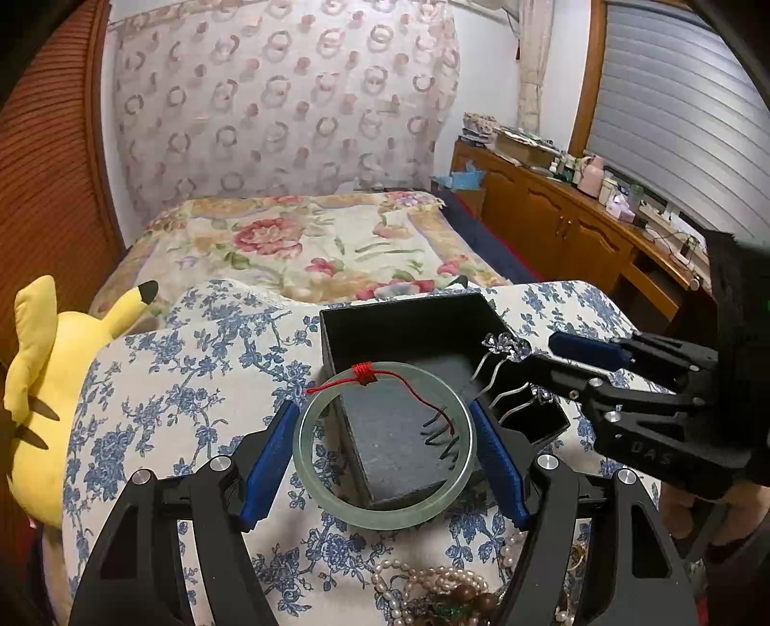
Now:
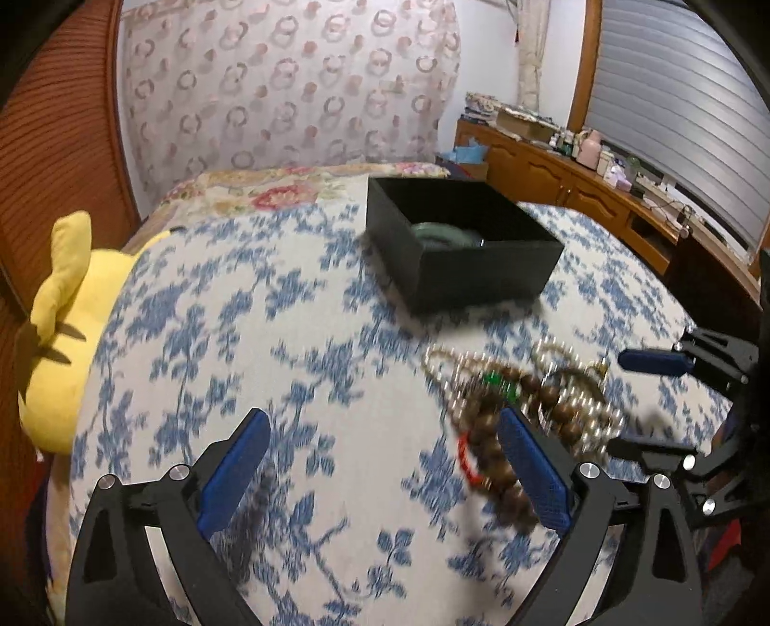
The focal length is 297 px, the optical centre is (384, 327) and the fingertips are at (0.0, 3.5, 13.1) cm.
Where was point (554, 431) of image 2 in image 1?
out of view
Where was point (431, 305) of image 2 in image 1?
[387, 505]
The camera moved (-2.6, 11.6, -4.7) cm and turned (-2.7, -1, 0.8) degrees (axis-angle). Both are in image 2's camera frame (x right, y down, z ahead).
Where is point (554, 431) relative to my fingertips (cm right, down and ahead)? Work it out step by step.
Same point in image 1: out of view, so can't triangulate
Depth by eye ≈ 13.6 cm
Right of the camera ≈ 9.3 cm
Down from the camera ≈ 5.7 cm
From the fingertips = (right, down, depth) − fingertips = (9.3, 5.7, 13.6) − (0.0, 3.5, 13.1) = (9.3, 2.2, 0.5) cm
If I closed now, would that point be between the fingertips? no
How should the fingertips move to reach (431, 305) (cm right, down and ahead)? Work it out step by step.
Same point in image 1: (387, 505)
Lens distortion: too large to triangulate
Depth by eye ≈ 20.1 cm
Right of the camera = (x − centre x) × depth ÷ focal length = (431 − 384) × 20.1 ÷ 297 = 3.2 cm
Down from the camera = (y − centre y) × depth ÷ focal length = (305 − 327) × 20.1 ÷ 297 = -1.5 cm
From the fingertips = (right, down, depth) − fingertips = (3.2, -1.5, 20.1) − (0.0, 3.5, 13.1) = (3.2, -5.0, 7.0) cm
If I closed now, would that point be between the fingertips? no
